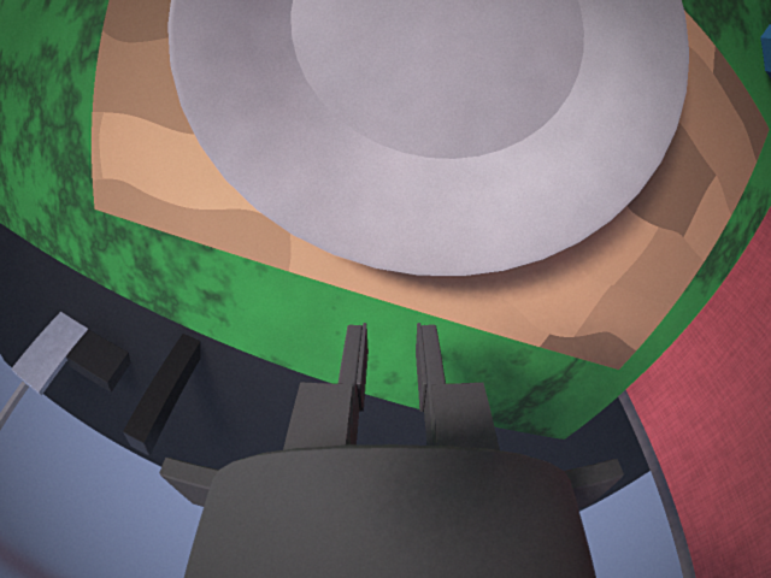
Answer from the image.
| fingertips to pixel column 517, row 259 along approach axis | 22 mm |
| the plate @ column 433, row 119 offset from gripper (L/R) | right 16 mm |
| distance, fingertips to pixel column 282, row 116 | 97 mm |
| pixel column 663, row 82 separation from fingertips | 159 mm |
